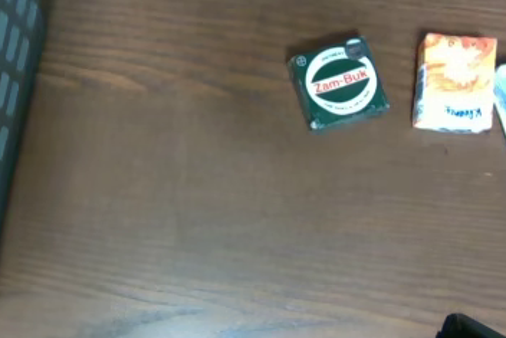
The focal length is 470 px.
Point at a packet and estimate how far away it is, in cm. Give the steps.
Location: (453, 105)
Edge pixels: (451, 131), (459, 37)
Span in pixels = sqrt((459 - 451)^2 + (131 - 37)^2) = 94 px
True span: about 7.6 cm
Distance from the camera = focal length * true span / span in pixels = 470 * 7.6 / 94 = 38.0 cm
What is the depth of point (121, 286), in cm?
38.8
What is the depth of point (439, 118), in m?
0.36
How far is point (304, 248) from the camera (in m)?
0.38
